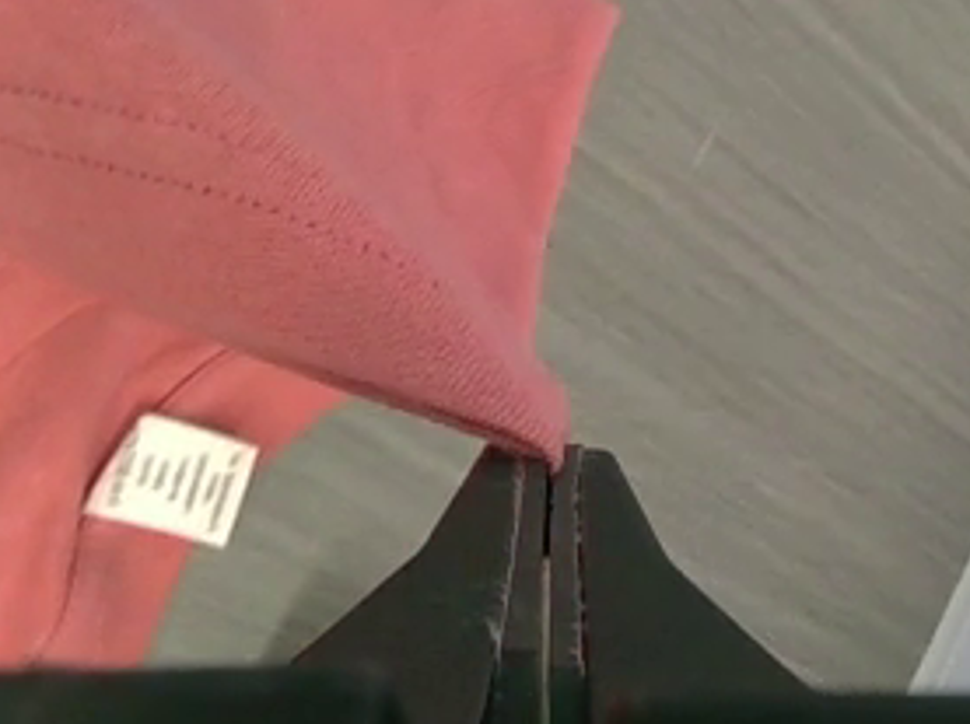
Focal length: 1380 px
(1) i wonder if the small white label near column 176, row 477 is wider than 3 inches
Solution: No.
